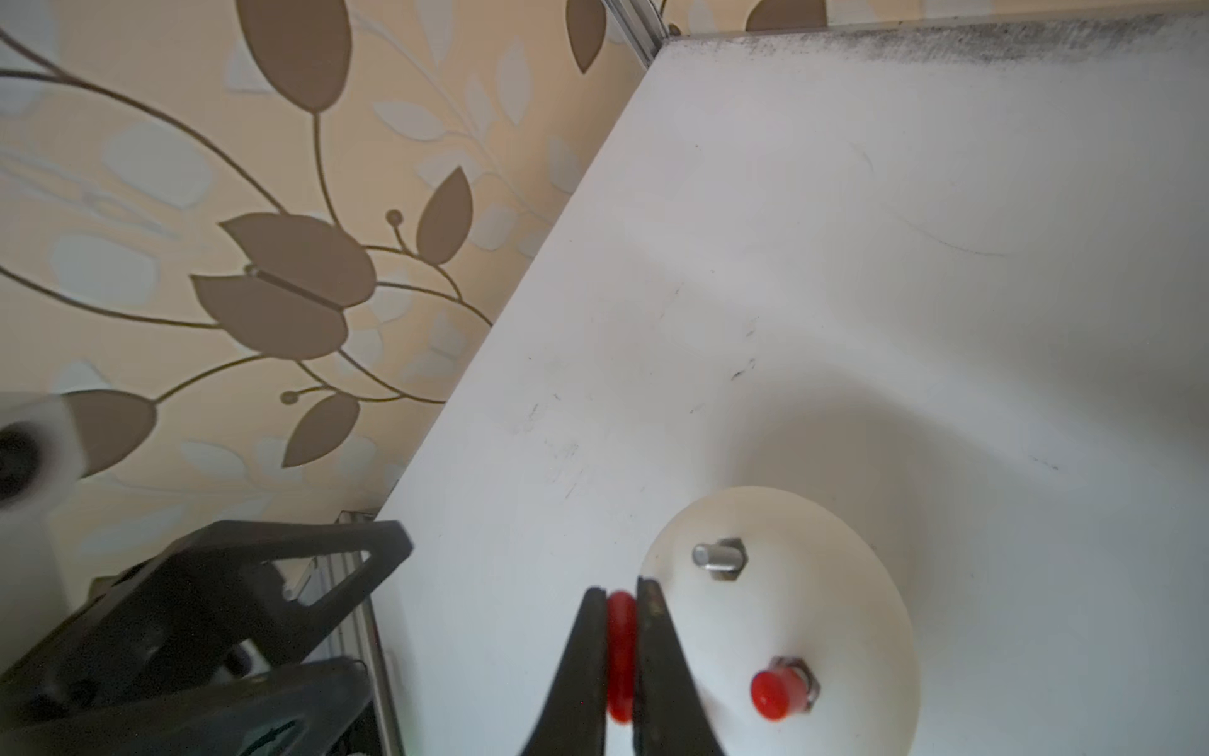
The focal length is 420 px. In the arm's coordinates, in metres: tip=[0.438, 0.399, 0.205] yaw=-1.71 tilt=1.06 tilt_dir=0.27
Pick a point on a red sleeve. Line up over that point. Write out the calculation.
Red sleeve: pixel (621, 644)
Where the gripper would land: (746, 608)
Offset right in the image ≈ 0.012 m, ignoring height (the point only appears left of the landing spot because of the viewpoint)
Offset up in the image ≈ -0.004 m
Image right, in the arm's axes = (cos(yaw), sin(yaw)) = (cos(-1.71), sin(-1.71)) = (-0.139, -0.990)
Image up, in the arm's axes = (-sin(yaw), cos(yaw)) = (0.990, -0.139)
Move = offset right · image right + offset up · image up = 0.012 · (-0.139, -0.990) + (-0.004) · (0.990, -0.139) = (-0.006, -0.011) m
New position = tip + move = (0.438, 0.399) + (-0.006, -0.011) = (0.432, 0.388) m
Length of the move = √((-0.006)² + (-0.011)²) = 0.013 m
Already lined up (within 0.02 m)? 0.013 < 0.02, so yes
